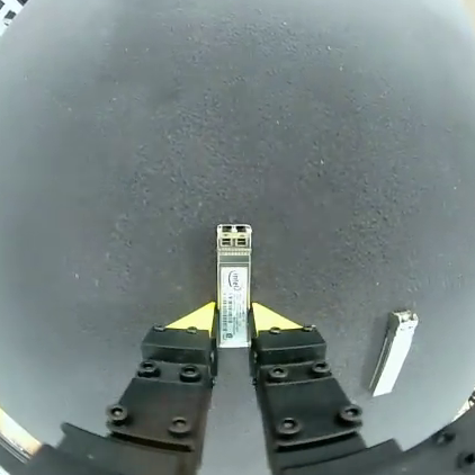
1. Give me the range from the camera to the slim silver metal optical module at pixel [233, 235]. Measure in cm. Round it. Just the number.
10
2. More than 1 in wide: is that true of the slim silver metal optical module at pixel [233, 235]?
No.
